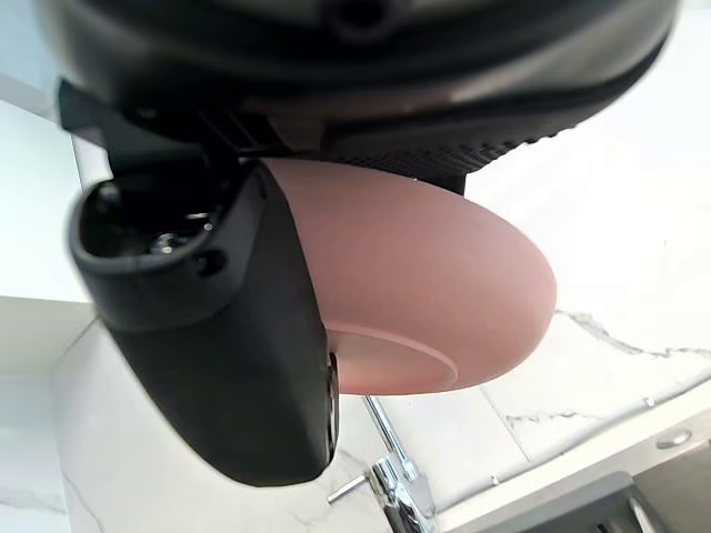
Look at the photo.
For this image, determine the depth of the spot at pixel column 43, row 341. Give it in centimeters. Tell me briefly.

It's 84.5 cm away.

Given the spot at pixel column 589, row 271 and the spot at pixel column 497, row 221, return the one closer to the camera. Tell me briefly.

That's the spot at pixel column 497, row 221.

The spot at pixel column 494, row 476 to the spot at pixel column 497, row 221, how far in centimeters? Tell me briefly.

My estimate is 45.4 cm.

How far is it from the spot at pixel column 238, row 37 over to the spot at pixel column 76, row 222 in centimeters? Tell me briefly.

roughly 3.3 cm

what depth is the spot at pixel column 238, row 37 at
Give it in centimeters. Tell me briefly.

Close to 4.1 cm.

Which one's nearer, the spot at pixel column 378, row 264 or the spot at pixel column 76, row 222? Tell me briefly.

Going with the spot at pixel column 76, row 222.

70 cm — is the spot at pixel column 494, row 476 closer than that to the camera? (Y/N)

Y.

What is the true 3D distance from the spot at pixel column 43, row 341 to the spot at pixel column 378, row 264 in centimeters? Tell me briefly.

Roughly 112.6 cm in a straight line.

